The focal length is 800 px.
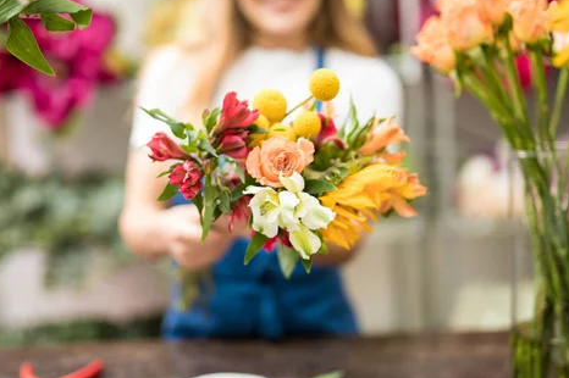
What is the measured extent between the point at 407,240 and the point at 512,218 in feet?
4.54

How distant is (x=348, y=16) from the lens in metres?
1.38

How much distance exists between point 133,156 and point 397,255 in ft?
3.64

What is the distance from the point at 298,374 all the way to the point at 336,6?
2.31 ft

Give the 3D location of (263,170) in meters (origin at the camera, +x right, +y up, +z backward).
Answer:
(-0.02, 0.01, -0.59)

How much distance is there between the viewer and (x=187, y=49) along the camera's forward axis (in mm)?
1357

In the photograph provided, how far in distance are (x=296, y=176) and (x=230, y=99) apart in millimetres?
79

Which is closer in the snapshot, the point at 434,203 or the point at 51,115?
the point at 51,115

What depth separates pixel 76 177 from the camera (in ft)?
6.25

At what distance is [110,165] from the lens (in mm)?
2043

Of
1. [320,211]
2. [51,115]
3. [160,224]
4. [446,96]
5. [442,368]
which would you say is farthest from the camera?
[446,96]

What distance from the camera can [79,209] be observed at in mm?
1792

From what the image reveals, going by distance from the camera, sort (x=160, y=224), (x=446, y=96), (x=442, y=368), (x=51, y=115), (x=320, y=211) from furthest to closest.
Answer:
(x=446, y=96)
(x=51, y=115)
(x=160, y=224)
(x=442, y=368)
(x=320, y=211)

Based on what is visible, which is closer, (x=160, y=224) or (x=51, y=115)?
(x=160, y=224)

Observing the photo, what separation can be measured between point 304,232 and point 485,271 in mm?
1762

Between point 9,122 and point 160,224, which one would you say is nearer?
point 160,224

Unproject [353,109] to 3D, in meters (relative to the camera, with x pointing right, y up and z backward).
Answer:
(0.06, 0.07, -0.65)

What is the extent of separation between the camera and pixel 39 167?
6.99 feet

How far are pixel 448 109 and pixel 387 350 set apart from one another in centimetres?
121

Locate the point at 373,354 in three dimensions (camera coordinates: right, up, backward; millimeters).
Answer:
(107, -201, -971)

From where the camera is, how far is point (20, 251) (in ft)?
6.22

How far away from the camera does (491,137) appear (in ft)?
6.90

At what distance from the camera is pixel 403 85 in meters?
2.03
